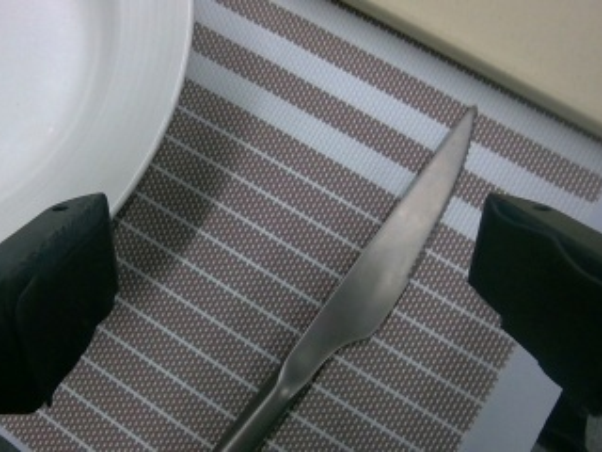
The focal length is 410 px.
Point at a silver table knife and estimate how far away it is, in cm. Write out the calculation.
Pixel: (392, 255)
Edge pixels: (345, 279), (389, 311)
Apparent size = √((389 − 345)² + (311 − 279)²) = 54 px
True size ≈ 2.0 cm
Depth = focal length × true size / apparent size = 410 × 2.0 / 54 = 15.2 cm
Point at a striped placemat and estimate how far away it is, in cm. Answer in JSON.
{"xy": [262, 189], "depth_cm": 16.2}
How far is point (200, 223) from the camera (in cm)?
16.1
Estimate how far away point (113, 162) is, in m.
0.14
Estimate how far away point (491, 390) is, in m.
0.15
